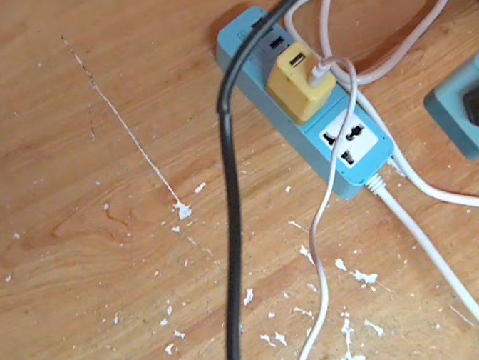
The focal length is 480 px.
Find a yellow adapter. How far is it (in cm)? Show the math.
Position in the image: (302, 96)
Edge pixels: (276, 58), (322, 106)
Span in the image = √((322 - 276)² + (106 - 58)²) = 66 px
True span ≈ 4.3 cm
Distance = focal length × true span / span in the image = 480 × 4.3 / 66 = 31.3 cm
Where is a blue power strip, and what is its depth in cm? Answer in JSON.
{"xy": [368, 150], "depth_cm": 36.0}
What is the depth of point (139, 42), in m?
0.408
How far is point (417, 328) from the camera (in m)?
0.351
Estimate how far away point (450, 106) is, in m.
0.263
